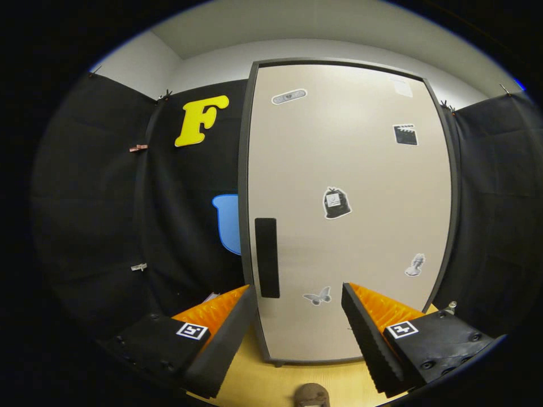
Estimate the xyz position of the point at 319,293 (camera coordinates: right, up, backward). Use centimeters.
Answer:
(7.2, -16.4, -25.6)

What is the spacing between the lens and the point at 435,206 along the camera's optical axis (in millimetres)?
209

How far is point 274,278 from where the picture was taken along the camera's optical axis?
26.7 cm

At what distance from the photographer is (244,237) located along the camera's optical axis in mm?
271

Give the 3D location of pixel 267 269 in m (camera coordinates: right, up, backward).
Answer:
(-0.009, -0.116, -0.268)

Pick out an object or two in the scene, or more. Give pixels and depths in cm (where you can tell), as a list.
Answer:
- black vertical handle [267, 257]: 26.6 cm
- shoe cabinet [348, 169]: 23.9 cm
- small metal fitting [450, 306]
- light wooden floor [272, 378]
- brown shoe [310, 395]

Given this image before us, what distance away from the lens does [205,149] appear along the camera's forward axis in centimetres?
76.9

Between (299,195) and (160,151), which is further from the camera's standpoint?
(160,151)

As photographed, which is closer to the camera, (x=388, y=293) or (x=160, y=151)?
(x=388, y=293)

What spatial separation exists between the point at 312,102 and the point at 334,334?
0.481 m

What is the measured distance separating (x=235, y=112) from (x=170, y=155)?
0.386 m

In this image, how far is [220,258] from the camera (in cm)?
78.2

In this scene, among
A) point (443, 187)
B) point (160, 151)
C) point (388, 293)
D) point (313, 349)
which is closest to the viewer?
point (443, 187)

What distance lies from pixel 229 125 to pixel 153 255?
818 mm

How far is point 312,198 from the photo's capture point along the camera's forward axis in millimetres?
251

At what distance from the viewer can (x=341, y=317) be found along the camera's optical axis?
0.252 meters

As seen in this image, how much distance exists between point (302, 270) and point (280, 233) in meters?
0.075

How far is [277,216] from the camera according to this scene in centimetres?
26.1
